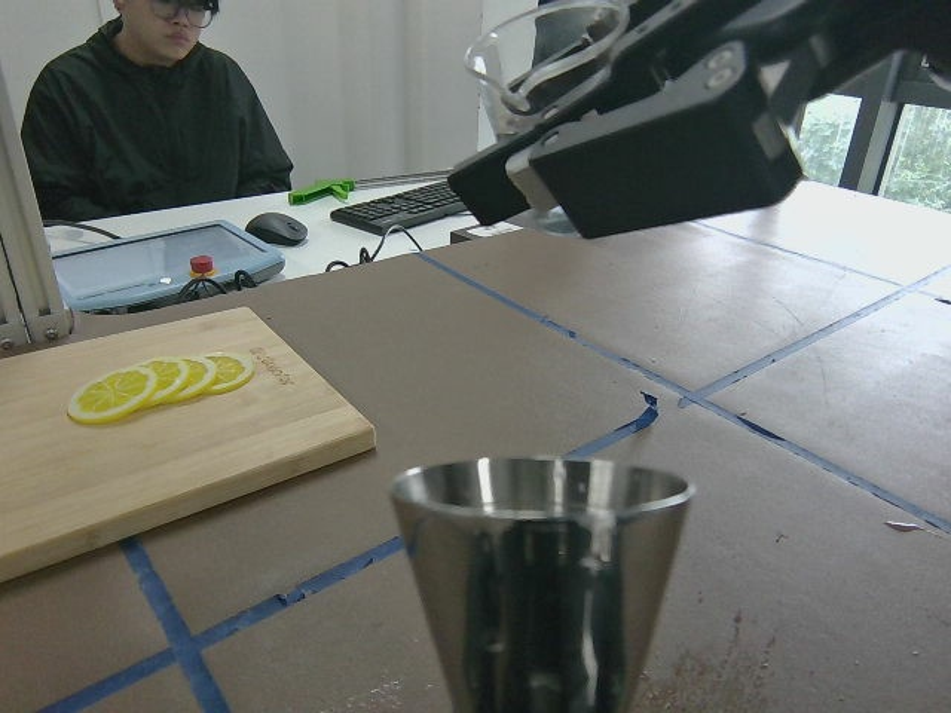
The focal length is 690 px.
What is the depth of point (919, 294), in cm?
76.2
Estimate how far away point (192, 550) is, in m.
0.382
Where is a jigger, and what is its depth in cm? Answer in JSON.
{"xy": [543, 556], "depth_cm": 9.7}
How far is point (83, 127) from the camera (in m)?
1.404
